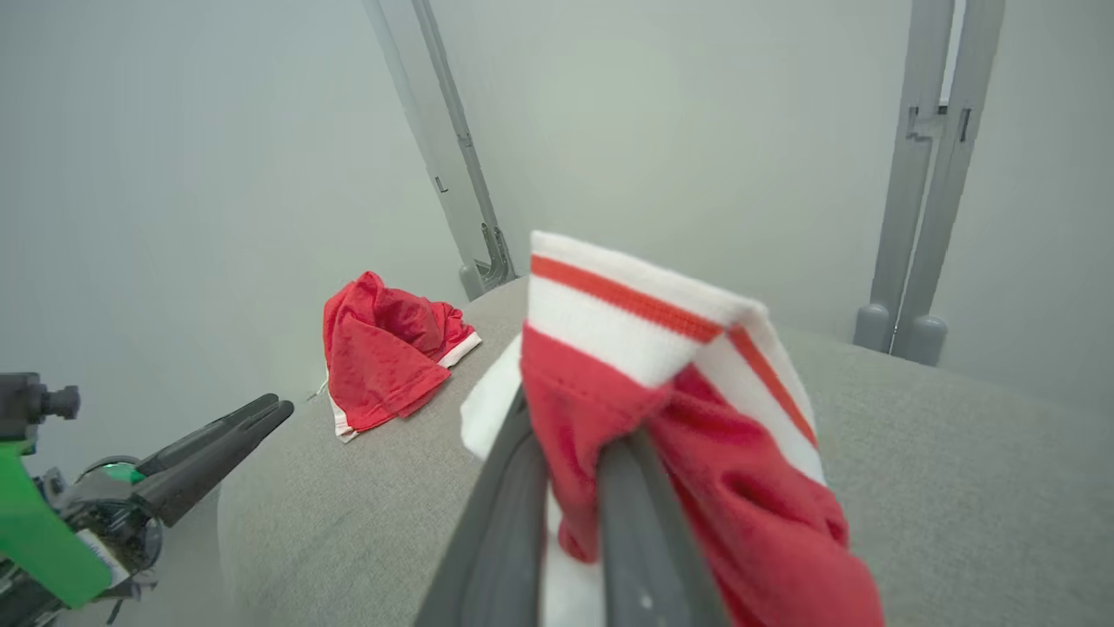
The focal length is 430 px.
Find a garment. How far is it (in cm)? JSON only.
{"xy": [400, 336], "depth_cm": 45.6}
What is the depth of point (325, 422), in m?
0.43
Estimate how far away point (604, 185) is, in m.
0.85
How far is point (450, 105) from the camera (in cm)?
100.3
